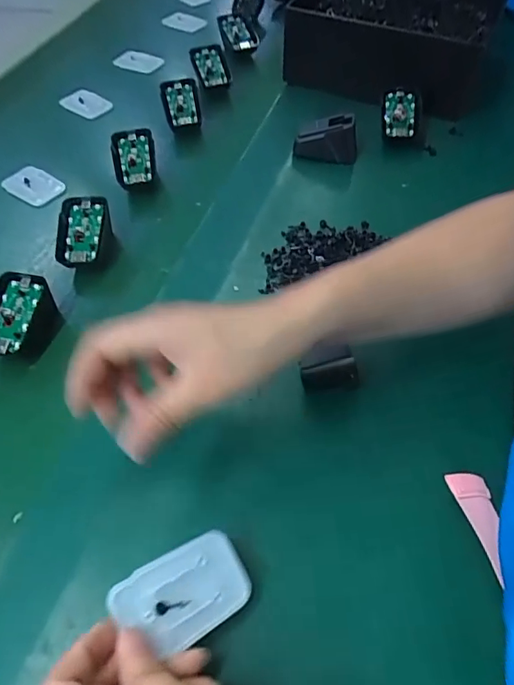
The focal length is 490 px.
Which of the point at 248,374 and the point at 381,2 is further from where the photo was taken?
the point at 381,2

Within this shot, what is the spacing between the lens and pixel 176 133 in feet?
1.876

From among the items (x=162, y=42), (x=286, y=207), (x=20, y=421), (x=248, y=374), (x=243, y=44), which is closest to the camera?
(x=248, y=374)

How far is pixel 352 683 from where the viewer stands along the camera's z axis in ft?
0.902

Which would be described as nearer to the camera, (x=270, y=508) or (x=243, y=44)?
(x=270, y=508)

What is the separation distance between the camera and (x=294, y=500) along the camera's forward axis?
1.106 ft

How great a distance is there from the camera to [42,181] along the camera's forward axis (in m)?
0.542

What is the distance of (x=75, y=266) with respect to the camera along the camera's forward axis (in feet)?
1.467

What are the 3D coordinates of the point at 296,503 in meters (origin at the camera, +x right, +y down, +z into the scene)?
(0.027, 0.110, 0.336)

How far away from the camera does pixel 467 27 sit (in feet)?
1.868

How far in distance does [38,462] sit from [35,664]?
0.122m

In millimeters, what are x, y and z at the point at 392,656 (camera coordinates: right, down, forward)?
(78, 180, 282)

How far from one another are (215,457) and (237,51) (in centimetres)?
58.5

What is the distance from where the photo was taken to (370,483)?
1.127 ft

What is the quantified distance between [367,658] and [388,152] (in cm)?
47.2

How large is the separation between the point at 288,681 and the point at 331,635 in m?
0.035

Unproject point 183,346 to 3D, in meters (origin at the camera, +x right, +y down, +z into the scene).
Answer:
(-0.040, 0.002, 0.269)

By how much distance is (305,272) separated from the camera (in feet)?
1.427

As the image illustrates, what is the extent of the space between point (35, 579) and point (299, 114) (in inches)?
21.83

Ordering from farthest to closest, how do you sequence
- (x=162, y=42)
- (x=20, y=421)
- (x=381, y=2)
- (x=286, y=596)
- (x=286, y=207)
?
(x=162, y=42) → (x=381, y=2) → (x=286, y=207) → (x=20, y=421) → (x=286, y=596)

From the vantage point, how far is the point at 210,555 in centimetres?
27.7

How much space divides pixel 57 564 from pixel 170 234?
12.98 inches
